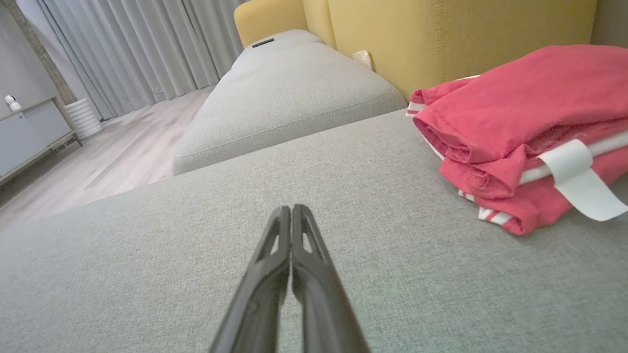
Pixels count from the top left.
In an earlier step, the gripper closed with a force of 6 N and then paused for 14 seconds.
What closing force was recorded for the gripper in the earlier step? 6 N
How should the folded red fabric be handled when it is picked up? Grip it gently through all of its layers so that it does not unfold.
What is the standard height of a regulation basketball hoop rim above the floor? 10 feet (about 3.05 metres)
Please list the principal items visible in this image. Sofa, folded fabric, curtains, cabinet, gripper
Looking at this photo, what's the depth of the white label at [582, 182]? 20.1cm.
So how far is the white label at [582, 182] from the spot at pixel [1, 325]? 47.5cm.
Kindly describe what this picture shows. A gripper is positioned over a grey sofa with a yellow backrest, with a folded red garment lying on the right and a curtain in the background.
